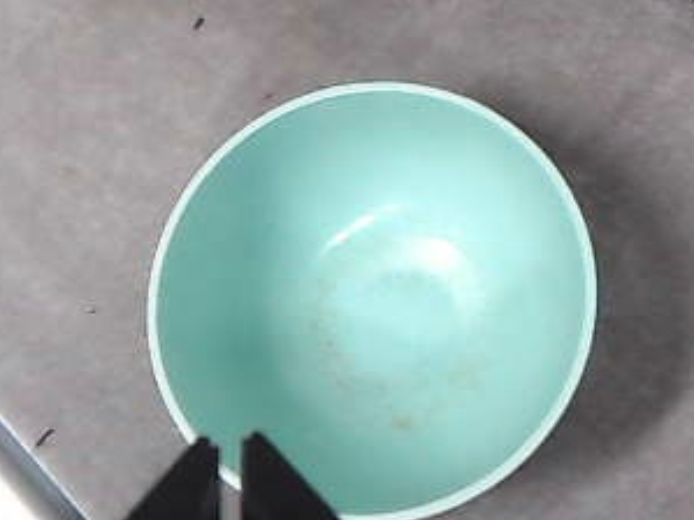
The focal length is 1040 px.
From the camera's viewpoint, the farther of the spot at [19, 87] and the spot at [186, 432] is the spot at [19, 87].
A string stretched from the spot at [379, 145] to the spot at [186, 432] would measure 10.4 cm.
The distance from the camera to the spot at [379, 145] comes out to 31.8 cm.
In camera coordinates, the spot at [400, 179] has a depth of 32.6 cm.
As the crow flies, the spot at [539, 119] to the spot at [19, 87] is 19.5 cm.
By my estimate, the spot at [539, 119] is 33.7 cm from the camera.
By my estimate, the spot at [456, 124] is 30.4 cm from the camera.
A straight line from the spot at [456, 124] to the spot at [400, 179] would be 3.0 cm long.
